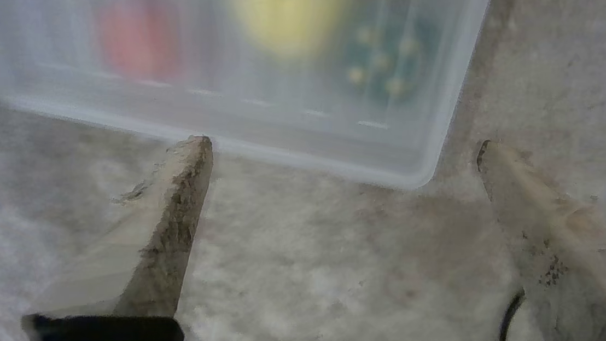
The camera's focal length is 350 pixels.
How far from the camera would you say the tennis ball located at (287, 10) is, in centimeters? ~23.3 centimeters
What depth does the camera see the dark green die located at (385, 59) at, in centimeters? ~23.4 centimeters
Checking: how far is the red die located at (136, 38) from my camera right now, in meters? ~0.268 meters
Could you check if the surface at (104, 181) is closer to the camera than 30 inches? yes
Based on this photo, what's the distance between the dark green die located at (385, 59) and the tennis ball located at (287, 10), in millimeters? ~72 millimeters
